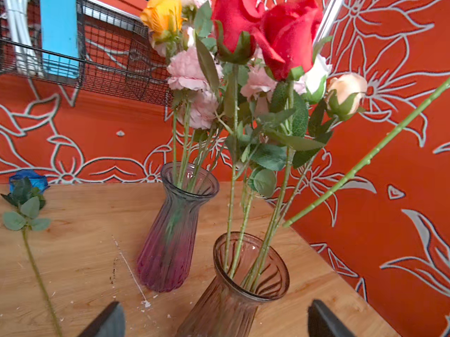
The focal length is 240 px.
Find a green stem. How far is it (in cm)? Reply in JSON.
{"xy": [50, 306], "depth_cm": 36.9}
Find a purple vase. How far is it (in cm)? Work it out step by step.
Position in the image: (163, 263)
Opposite edges: (160, 291), (193, 165)
Apparent size = sqrt((193 - 160)**2 + (291 - 165)**2) = 130 px
Physical size ~ 23.2 cm
Distance from the camera = focal length * physical size / apparent size = 240 * 23.2 / 130 = 42.8 cm
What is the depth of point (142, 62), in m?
0.57
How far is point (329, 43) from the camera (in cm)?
81.7
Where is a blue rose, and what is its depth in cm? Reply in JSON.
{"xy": [38, 180], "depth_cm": 51.5}
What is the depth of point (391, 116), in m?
0.67
